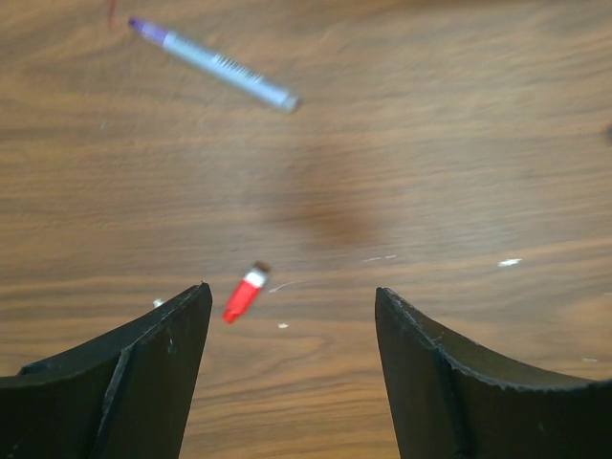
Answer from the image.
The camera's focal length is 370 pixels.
[INFO] the red cap seen at x=244, y=294 range from camera (centimetres): 23.9
[INFO] the desk seen at x=449, y=143 depth from viewpoint (centimetres): 21.8
[INFO] the point at x=523, y=218 observed depth (centimetres): 22.4
[INFO] the point at x=369, y=265 z distance from camera (centimetres): 23.9
[INFO] additional distance the point at x=302, y=393 beyond the point at x=181, y=104 (centimetres): 4.0
[INFO] the red cap seen at x=244, y=294 → the desk seen at x=449, y=143 length (centimetres): 15.6
